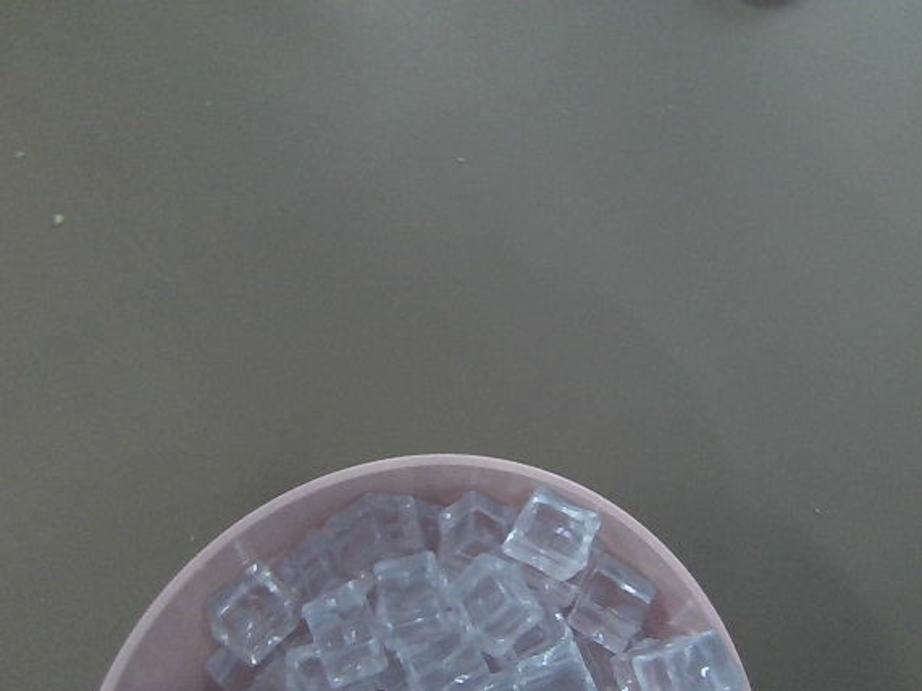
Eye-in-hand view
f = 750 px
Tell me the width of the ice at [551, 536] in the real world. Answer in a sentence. The ice at [551, 536] is approximately 25 millimetres in width.
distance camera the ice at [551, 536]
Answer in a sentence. Looking through the camera, the ice at [551, 536] is about 243 millimetres away.
